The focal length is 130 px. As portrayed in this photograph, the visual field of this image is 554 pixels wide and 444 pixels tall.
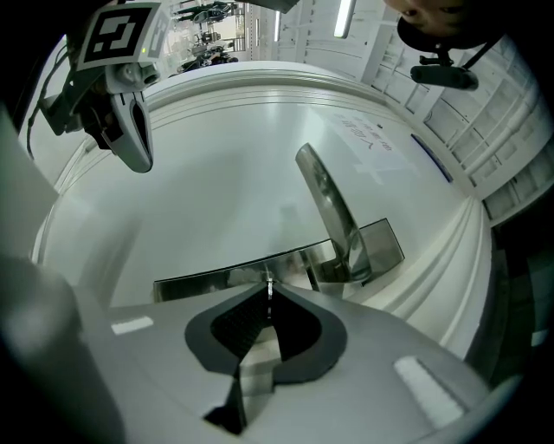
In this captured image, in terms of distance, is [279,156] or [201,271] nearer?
[201,271]

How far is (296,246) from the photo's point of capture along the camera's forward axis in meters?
0.147

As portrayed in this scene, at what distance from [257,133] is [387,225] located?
29.1 cm

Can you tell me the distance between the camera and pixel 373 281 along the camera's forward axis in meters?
0.128

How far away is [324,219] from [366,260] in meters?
0.045

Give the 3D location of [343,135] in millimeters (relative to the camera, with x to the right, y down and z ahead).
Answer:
(165, -203, 268)

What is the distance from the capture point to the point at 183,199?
16.7 cm

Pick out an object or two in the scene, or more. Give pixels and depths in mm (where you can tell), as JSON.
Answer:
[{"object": "thin metal key", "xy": [269, 285]}, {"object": "lock plate", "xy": [217, 280], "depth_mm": 125}, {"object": "handle", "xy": [328, 204], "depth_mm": 98}]

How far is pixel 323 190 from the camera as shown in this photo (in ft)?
0.335

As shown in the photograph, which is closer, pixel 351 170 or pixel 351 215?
pixel 351 215

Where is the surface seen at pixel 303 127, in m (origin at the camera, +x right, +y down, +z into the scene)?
(0.064, -0.211, 0.265)

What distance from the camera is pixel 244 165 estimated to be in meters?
0.200

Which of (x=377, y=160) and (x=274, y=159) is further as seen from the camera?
(x=377, y=160)

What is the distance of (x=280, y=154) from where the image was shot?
0.705ft

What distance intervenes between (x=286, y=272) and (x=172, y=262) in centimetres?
13.5

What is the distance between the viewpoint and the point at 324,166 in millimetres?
107

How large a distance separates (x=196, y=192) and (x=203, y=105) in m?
0.401

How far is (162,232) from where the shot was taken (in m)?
0.143
